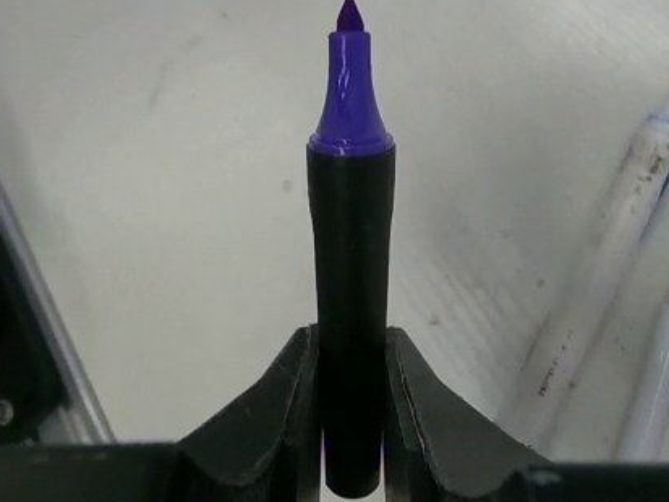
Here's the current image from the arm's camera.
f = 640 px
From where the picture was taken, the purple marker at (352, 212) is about 11.1 centimetres away.
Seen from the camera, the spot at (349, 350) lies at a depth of 12.1 centimetres.
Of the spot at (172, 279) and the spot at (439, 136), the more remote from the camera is the spot at (172, 279).
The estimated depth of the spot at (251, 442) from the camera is 8.3 centimetres.
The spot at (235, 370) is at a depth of 27.3 centimetres.
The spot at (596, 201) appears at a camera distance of 20.2 centimetres.
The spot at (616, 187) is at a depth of 19.5 centimetres.
